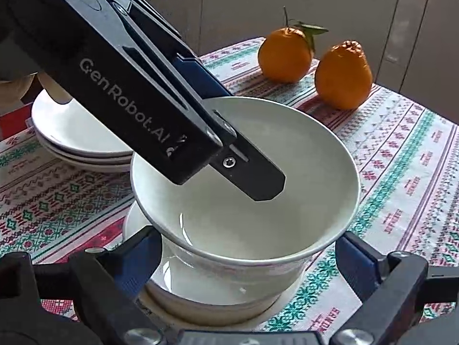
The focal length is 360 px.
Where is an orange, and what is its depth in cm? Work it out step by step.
Pixel: (343, 74)
Edges: (331, 48), (354, 108)
Size in the image = sqrt((354 - 331)^2 + (108 - 48)^2) = 64 px
True size: about 8.7 cm
Distance = focal length * true size / size in the image = 360 * 8.7 / 64 = 48.9 cm
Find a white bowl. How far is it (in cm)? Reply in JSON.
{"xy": [238, 238], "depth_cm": 17.8}
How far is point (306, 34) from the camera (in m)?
0.50
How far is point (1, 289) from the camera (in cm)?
6.9
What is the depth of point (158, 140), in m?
0.10
